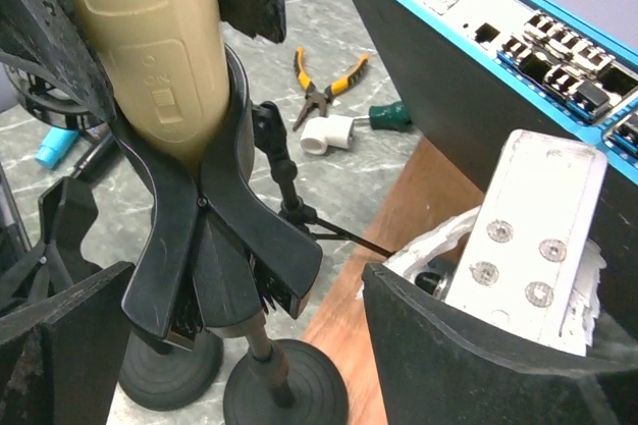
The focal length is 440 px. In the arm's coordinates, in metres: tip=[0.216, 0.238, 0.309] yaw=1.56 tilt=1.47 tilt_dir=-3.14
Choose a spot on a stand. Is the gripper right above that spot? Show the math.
Stand: pixel (279, 396)
Going straight down, the gripper lands at: (247, 272)
Offset right in the picture ≈ -0.015 m, after correcting for the viewing angle (in raw pixels, the point is right of the landing spot)
Offset up in the picture ≈ 0.015 m, after correcting for the viewing angle (in raw pixels, the point is below the landing spot)
Picture right, in the arm's axes = (cos(yaw), sin(yaw)) = (cos(1.56), sin(1.56)) = (0.011, 1.000)
Picture up, in the arm's axes = (-sin(yaw), cos(yaw)) = (-1.000, 0.011)
Move = offset right * picture right + offset up * picture up = -0.015 * (0.011, 1.000) + 0.015 * (-1.000, 0.011) = (-0.015, -0.015) m
Goal = tip + move = (0.216, 0.238) + (-0.015, -0.015) = (0.201, 0.223) m
Distance to move = sqrt((-0.015)^2 + (-0.015)^2) = 0.021 m
Lined up (within 0.02 m)? 0.021 >= 0.02, so no
